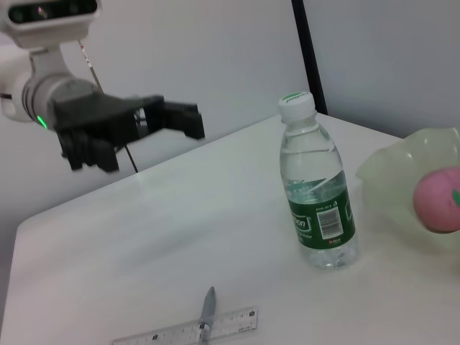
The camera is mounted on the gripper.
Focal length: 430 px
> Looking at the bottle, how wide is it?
58 millimeters
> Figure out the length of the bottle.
176 millimeters
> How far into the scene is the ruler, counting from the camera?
416 millimeters
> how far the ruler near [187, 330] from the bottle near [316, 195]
177 millimeters
